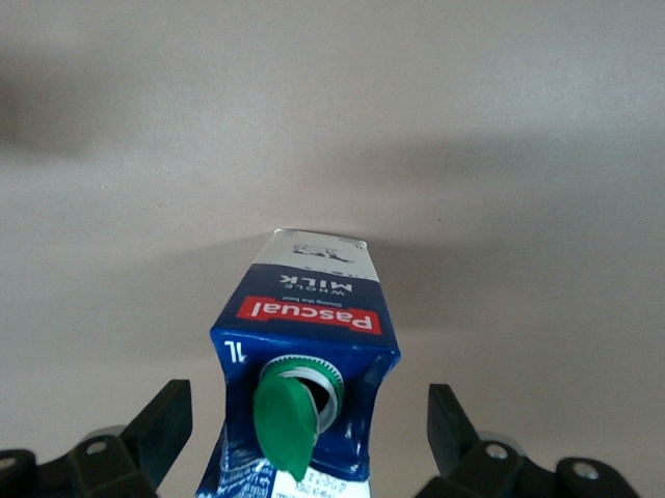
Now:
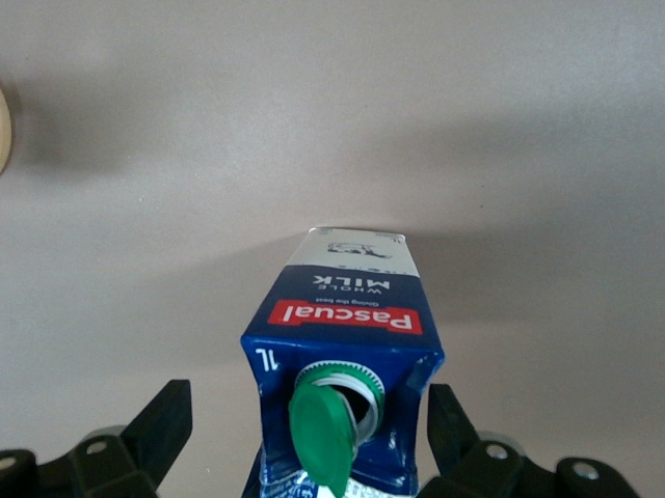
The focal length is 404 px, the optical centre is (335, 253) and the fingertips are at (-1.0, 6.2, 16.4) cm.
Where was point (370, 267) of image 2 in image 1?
[334, 270]
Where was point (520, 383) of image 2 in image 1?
[462, 385]
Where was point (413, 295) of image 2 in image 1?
[373, 298]
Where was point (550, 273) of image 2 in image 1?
[496, 286]
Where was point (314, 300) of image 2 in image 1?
[281, 298]
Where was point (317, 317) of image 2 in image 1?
[284, 314]
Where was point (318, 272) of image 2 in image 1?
[284, 272]
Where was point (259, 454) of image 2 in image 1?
[220, 442]
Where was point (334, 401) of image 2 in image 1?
[299, 392]
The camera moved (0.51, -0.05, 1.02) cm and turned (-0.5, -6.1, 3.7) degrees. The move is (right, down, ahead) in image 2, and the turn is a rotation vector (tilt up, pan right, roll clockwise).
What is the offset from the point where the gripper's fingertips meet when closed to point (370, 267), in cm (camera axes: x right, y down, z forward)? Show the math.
Same point in image 1: (334, 270)
Lens distortion: small
With the camera's turn undone = (334, 270) rotated by (0.5, 6.1, -3.7) degrees = (378, 265)
Parallax in x = 378 - 370 = 8 px, too small to triangulate
Depth by eye ~ 21.8 cm
Right of the camera = (x - centre x) * depth / focal length = (370 - 335) * 21.8 / 404 = 1.9 cm
Down from the camera = (y - centre y) * depth / focal length = (267 - 253) * 21.8 / 404 = 0.8 cm
Offset = (right, down, depth) - fingertips = (1.9, 0.8, 21.8) - (-1.0, 6.2, 16.4) = (2.9, -5.4, 5.4) cm
Between the fingers? no
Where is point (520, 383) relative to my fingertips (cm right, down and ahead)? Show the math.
Same point in image 1: (462, 385)
Lens distortion: small
With the camera's turn undone = (462, 385) rotated by (0.5, 6.1, -3.7) degrees = (519, 376)
Parallax in y = 376 - 383 = -7 px, too small to triangulate
Depth by eye ~ 34.4 cm
Right of the camera = (x - centre x) * depth / focal length = (520 - 335) * 34.4 / 404 = 15.8 cm
Down from the camera = (y - centre y) * depth / focal length = (383 - 253) * 34.4 / 404 = 11.1 cm
Offset = (right, down, depth) - fingertips = (15.8, 11.1, 34.4) - (-1.0, 6.2, 16.4) = (16.8, 4.9, 18.0) cm
Between the fingers? no
